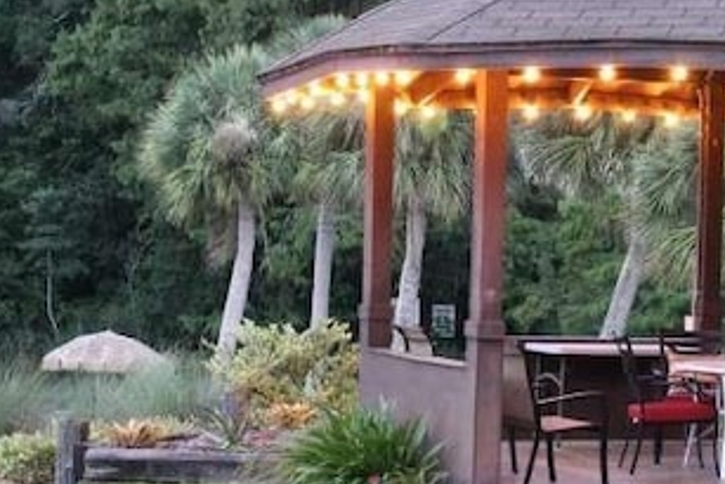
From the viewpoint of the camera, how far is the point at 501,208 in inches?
413

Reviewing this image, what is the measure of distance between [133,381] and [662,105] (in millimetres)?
5088

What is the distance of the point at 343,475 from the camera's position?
10.9m

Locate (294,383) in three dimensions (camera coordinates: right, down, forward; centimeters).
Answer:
(-56, 115, 1473)

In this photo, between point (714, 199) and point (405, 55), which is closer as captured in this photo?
point (405, 55)

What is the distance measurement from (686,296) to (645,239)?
6.93 metres

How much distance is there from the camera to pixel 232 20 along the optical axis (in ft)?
107

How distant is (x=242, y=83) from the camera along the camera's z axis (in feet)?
78.8

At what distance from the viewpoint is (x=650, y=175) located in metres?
20.7

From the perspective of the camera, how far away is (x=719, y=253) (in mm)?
14198

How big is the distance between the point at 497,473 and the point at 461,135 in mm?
12867

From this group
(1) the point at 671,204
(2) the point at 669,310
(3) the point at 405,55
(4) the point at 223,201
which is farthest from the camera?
(2) the point at 669,310

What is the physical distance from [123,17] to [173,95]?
964cm

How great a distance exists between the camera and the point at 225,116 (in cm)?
2411

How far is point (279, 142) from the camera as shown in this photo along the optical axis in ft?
79.4

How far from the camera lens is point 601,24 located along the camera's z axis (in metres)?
10.1

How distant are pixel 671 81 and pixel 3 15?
26.5 meters

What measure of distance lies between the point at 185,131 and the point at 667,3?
14661mm

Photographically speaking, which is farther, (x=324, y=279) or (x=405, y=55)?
(x=324, y=279)

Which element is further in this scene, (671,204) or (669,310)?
(669,310)

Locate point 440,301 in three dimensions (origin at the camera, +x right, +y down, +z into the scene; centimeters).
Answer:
(146, 111, 3441)

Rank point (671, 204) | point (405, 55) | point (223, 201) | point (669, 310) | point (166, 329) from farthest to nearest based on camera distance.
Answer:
point (166, 329), point (669, 310), point (223, 201), point (671, 204), point (405, 55)

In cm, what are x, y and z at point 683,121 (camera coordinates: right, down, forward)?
(330, -124, 1904)
